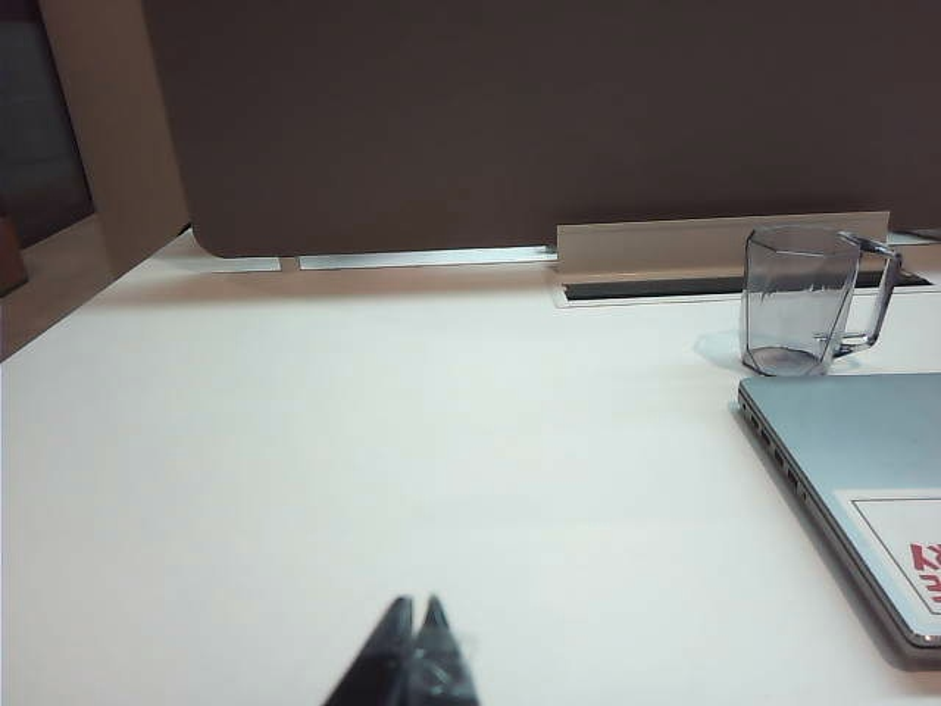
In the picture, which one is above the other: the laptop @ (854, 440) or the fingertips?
the laptop @ (854, 440)
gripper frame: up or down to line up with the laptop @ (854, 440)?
down
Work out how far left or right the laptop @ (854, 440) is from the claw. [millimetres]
229 mm to the right
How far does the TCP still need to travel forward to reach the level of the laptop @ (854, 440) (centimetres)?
26.3 cm
